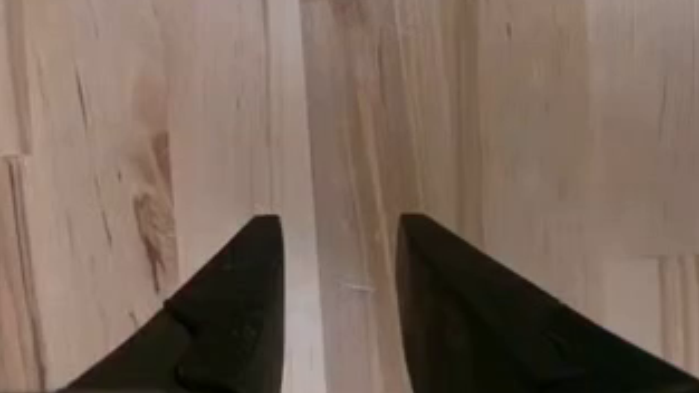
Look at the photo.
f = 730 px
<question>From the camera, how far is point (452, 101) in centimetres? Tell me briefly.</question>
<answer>Its depth is about 22.9 centimetres.</answer>
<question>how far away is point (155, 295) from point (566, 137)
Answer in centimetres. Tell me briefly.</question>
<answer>About 13.8 centimetres.</answer>
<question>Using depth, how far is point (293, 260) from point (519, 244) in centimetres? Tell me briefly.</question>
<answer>7.0 centimetres or so.</answer>
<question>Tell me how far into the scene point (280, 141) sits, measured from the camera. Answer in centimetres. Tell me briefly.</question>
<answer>Estimated at 22.7 centimetres.</answer>
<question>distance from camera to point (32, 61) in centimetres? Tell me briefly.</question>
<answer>It's about 21.9 centimetres away.</answer>
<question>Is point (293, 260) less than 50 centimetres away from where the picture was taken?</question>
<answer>Yes</answer>
